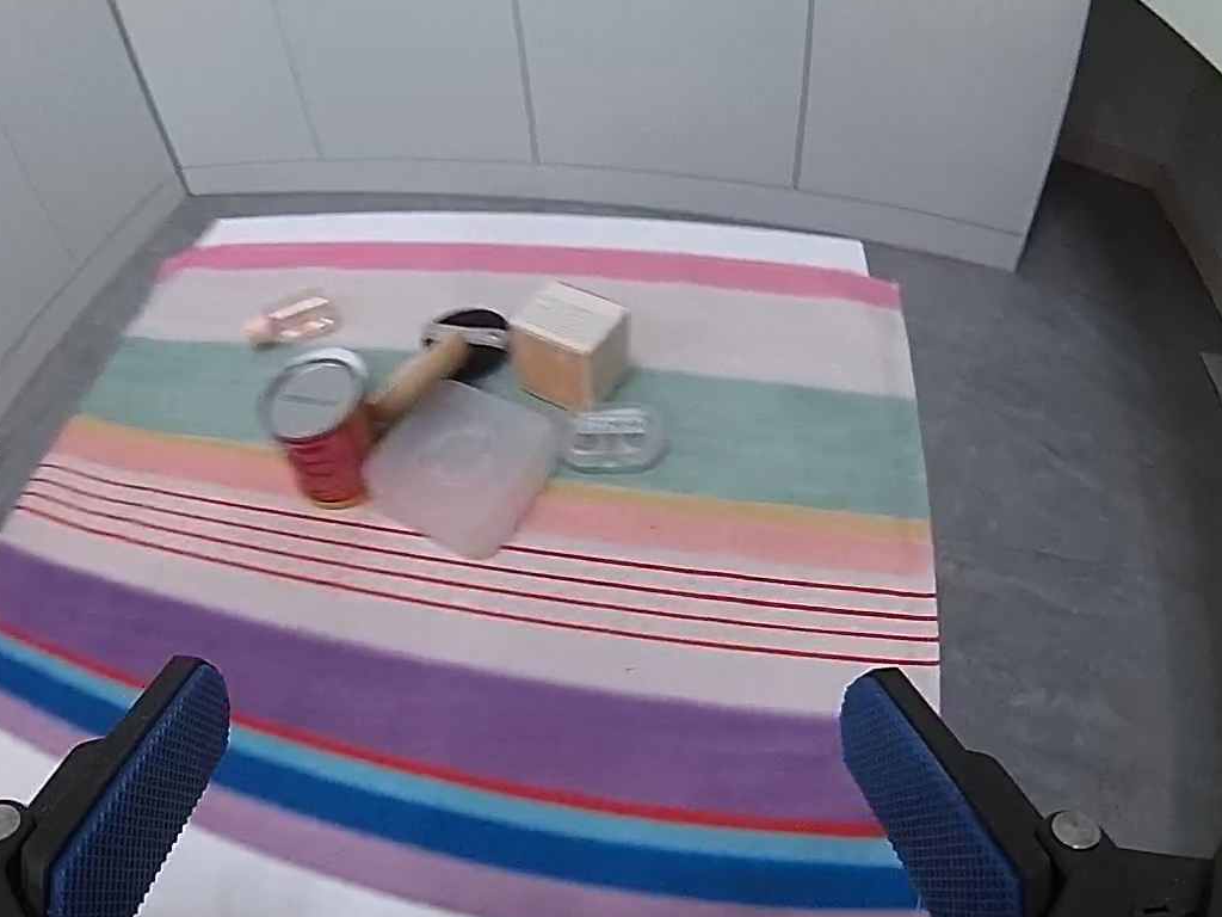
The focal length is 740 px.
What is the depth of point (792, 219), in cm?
119.1
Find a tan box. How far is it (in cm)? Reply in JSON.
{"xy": [569, 337], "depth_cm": 37.2}
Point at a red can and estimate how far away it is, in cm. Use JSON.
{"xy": [318, 418], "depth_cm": 34.8}
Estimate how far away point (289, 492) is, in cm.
39.5
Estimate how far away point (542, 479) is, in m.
0.375
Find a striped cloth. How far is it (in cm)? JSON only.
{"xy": [582, 730], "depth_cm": 29.8}
